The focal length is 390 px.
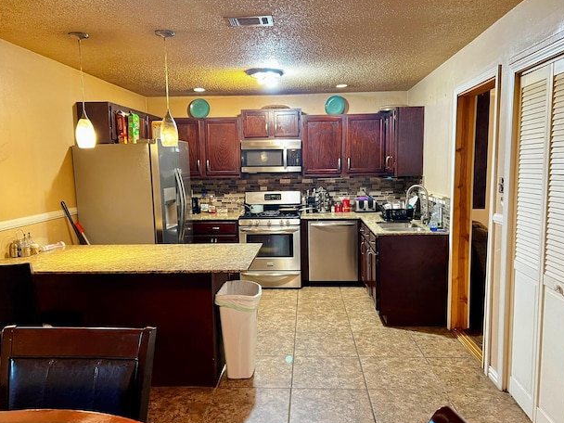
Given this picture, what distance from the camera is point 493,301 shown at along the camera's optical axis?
263 cm

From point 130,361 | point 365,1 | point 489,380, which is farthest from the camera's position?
point 489,380

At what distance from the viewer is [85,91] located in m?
3.70

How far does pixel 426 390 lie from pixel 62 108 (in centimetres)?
357

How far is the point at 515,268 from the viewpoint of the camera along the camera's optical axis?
7.81 ft

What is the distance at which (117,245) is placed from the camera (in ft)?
10.7

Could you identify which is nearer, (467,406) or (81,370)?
(81,370)

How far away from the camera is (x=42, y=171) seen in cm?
310

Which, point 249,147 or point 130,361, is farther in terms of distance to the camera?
point 249,147

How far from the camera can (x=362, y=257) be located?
4504 mm

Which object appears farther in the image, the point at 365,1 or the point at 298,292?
the point at 298,292

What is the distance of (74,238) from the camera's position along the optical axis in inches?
138

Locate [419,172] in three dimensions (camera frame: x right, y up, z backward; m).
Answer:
(1.53, 0.44, -4.40)

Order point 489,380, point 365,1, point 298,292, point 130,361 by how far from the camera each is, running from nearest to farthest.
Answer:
point 130,361
point 365,1
point 489,380
point 298,292

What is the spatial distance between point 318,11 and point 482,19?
1069 millimetres

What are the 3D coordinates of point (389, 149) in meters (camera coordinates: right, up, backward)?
(1.27, 0.73, -4.68)

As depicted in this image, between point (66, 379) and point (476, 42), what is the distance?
10.4 ft

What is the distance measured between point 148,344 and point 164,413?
140 centimetres

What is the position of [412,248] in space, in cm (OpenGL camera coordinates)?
(115, -32, -350)

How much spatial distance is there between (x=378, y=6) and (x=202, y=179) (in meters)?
3.48

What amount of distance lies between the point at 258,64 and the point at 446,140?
72.0 inches

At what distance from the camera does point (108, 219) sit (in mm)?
3536

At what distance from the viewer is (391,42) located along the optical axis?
293 cm
